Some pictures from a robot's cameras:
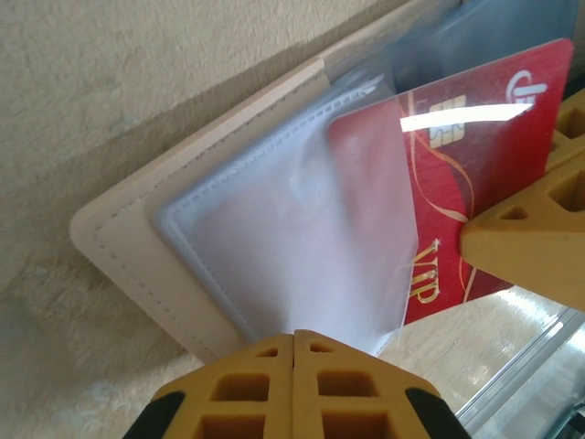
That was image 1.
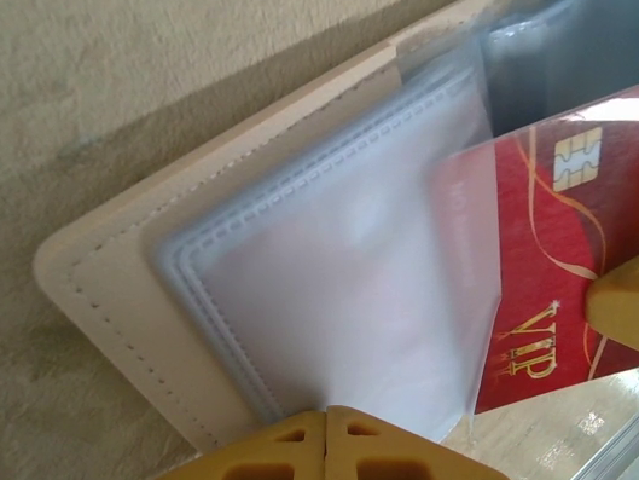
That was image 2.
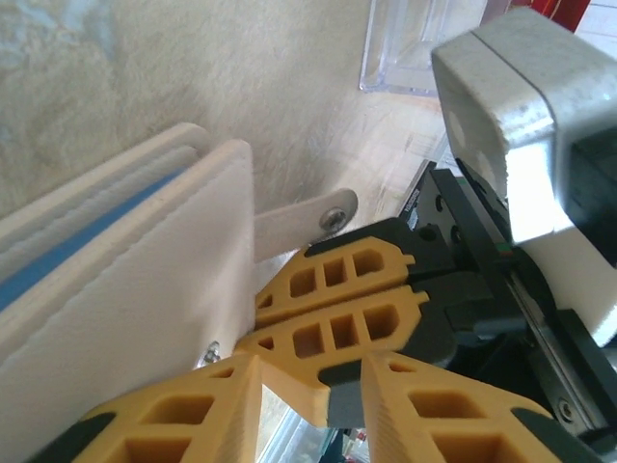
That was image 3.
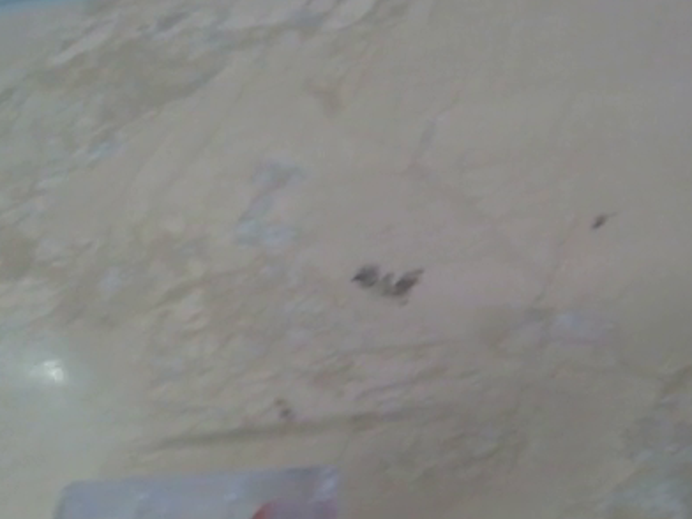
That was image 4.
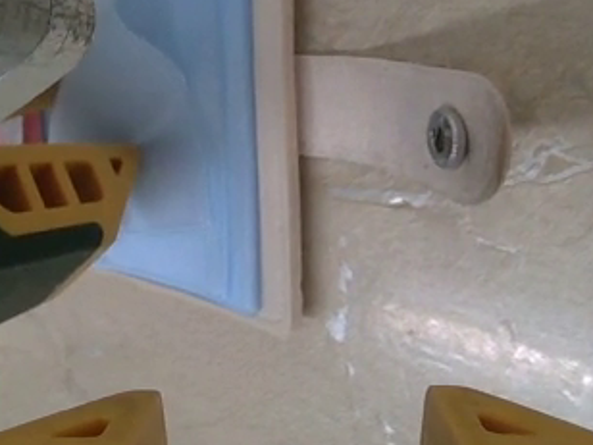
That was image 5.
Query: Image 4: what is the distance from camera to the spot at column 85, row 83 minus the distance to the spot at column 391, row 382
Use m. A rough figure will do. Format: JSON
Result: {"estimate_m": 0.17}
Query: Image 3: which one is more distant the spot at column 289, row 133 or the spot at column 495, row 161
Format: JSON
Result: {"estimate": "spot at column 289, row 133"}
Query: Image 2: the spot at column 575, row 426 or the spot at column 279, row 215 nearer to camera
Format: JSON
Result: {"estimate": "spot at column 279, row 215"}
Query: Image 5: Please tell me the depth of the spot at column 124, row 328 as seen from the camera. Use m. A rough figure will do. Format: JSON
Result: {"estimate_m": 0.22}
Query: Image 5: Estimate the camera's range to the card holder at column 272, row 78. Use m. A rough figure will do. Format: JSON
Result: {"estimate_m": 0.16}
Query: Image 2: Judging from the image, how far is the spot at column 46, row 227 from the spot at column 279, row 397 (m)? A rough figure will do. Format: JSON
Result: {"estimate_m": 0.05}
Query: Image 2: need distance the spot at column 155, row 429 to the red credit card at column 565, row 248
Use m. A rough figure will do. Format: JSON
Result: {"estimate_m": 0.09}
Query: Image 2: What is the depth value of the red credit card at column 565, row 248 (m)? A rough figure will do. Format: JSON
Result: {"estimate_m": 0.10}
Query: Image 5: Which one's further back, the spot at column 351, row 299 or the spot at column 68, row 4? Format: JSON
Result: {"estimate": "spot at column 351, row 299"}
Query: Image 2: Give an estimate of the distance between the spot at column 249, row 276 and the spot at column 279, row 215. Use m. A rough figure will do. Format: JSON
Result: {"estimate_m": 0.01}
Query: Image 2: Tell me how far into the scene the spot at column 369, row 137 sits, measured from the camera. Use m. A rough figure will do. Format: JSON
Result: {"estimate_m": 0.07}
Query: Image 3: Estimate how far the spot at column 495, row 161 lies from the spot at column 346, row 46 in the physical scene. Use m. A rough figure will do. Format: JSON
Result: {"estimate_m": 0.08}
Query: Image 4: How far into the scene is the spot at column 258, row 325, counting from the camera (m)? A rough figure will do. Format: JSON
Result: {"estimate_m": 0.32}
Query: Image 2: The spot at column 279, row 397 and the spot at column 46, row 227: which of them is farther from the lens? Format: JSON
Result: {"estimate": "spot at column 279, row 397"}
